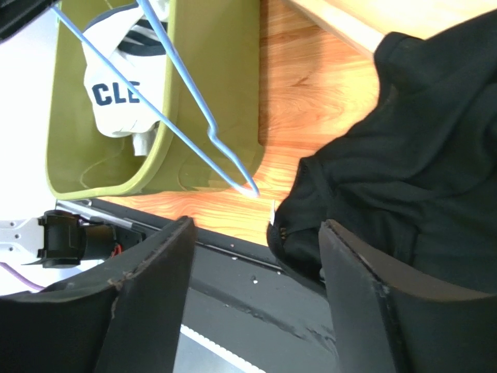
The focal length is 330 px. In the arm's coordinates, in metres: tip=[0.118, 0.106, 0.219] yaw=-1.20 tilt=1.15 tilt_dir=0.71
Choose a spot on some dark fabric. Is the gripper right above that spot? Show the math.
Dark fabric: pixel (453, 179)
Going straight down, the gripper lands at: (389, 229)
Gap right in the picture ~ 0.056 m
Gap up in the picture ~ 0.039 m
Picture right, in the arm's axes = (cos(yaw), sin(yaw)) = (cos(-1.20), sin(-1.20)) = (0.362, -0.932)
Picture up, in the arm's axes = (-sin(yaw), cos(yaw)) = (0.932, 0.362)
Move = gap right * picture right + gap up * picture up = 0.056 * (0.362, -0.932) + 0.039 * (0.932, 0.362) = (0.057, -0.038) m
Goal = tip + move = (0.118, 0.106) + (0.057, -0.038) = (0.175, 0.068) m
Length of the move = sqrt(0.057**2 + (-0.038)**2) = 0.069 m
Lined up (within 0.02 m)? 0.069 >= 0.02, so no
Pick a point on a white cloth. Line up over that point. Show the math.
White cloth: pixel (124, 117)
Going straight down, the gripper lands at: (389, 229)
Gap right in the picture ~ -0.288 m
Gap up in the picture ~ 0.146 m
Picture right, in the arm's axes = (cos(yaw), sin(yaw)) = (cos(-1.20), sin(-1.20)) = (0.362, -0.932)
Picture up, in the arm's axes = (-sin(yaw), cos(yaw)) = (0.932, 0.362)
Move = gap right * picture right + gap up * picture up = -0.288 * (0.362, -0.932) + 0.146 * (0.932, 0.362) = (0.032, 0.321) m
Goal = tip + move = (0.118, 0.106) + (0.032, 0.321) = (0.150, 0.427) m
Length of the move = sqrt(0.032**2 + 0.321**2) = 0.323 m
Lined up before the move (within 0.02 m)? 0.323 >= 0.02, so no
